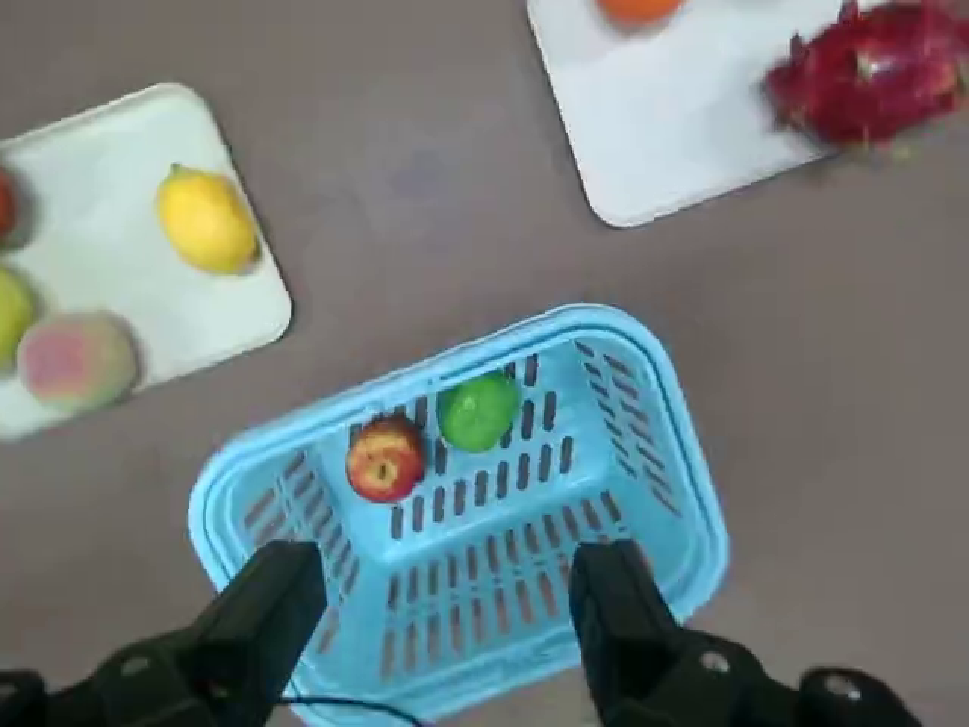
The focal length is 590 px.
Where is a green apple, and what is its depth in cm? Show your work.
Pixel: (477, 412)
Edge pixels: (440, 431), (520, 397)
Size in the image = √((520 - 440)² + (431 - 397)²) = 87 px
Real size ≈ 7.2 cm
Distance from the camera = focal length · real size / size in the image = 590 · 7.2 / 87 = 48.8 cm
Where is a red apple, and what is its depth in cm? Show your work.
Pixel: (385, 461)
Edge pixels: (349, 478), (423, 441)
Size in the image = √((423 - 349)² + (478 - 441)²) = 83 px
Real size ≈ 6.9 cm
Distance from the camera = focal length · real size / size in the image = 590 · 6.9 / 83 = 49.0 cm
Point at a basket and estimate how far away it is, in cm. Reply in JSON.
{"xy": [689, 456], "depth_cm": 37.6}
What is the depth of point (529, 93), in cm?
48.6
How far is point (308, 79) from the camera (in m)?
0.473
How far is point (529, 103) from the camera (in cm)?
48.8
